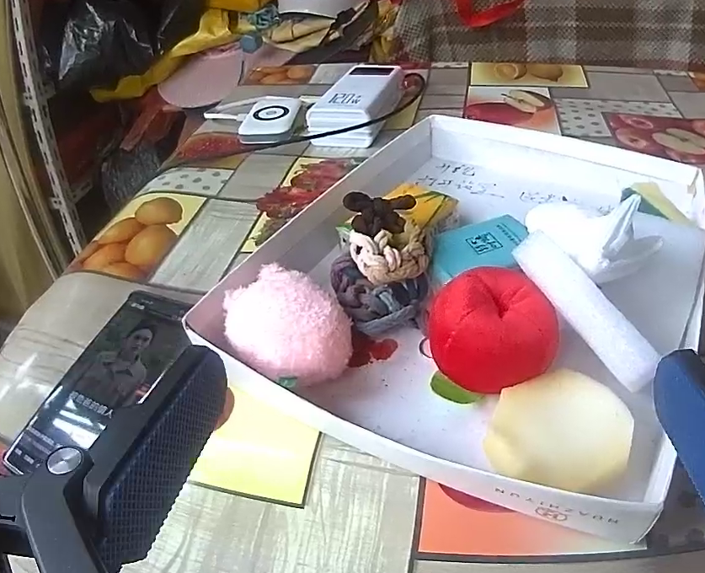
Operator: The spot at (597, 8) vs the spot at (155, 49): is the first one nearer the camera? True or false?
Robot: True
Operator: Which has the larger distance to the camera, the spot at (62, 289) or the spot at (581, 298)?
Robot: The spot at (62, 289) is farther.
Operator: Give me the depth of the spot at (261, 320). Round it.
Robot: 27 cm, roughly.
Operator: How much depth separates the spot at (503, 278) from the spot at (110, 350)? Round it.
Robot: 5 cm, approximately.
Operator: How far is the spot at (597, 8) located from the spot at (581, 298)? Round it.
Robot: Best guess: 68 cm.
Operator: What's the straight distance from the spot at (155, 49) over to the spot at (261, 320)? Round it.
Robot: approx 86 cm
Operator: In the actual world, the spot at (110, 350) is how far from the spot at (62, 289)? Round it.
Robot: Looks like 10 cm.
